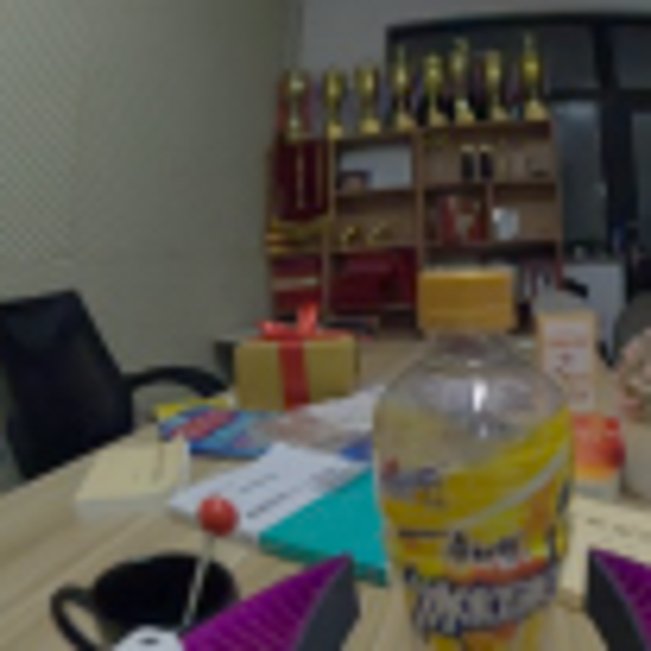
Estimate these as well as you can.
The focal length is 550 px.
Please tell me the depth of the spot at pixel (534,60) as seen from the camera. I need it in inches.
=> 116.3
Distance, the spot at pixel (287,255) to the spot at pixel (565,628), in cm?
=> 353.0
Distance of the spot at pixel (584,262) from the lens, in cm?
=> 299.5
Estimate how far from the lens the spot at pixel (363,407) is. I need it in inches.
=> 31.4
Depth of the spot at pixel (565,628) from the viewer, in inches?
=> 10.5
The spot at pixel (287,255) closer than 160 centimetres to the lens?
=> No.
